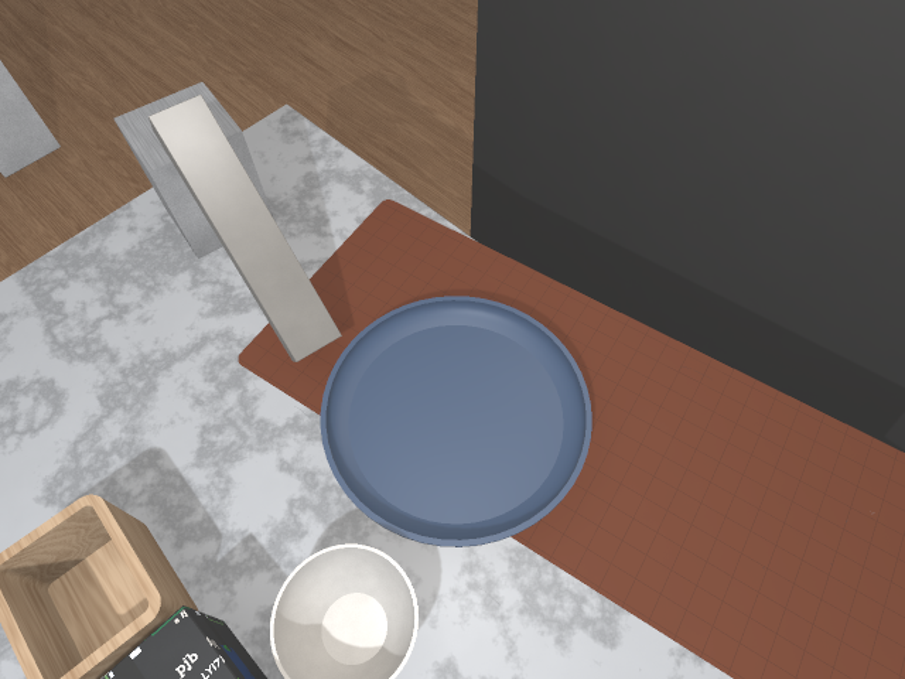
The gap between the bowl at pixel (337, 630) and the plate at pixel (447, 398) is 2.7 centimeters.
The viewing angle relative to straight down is 31°.
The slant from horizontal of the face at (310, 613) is 56°.
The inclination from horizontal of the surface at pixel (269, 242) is 37°.
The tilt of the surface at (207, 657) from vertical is 89°.
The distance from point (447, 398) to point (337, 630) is 19.9 centimeters.
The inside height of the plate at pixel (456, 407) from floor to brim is 1.7 centimeters.
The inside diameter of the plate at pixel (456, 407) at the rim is 21.5 centimeters.
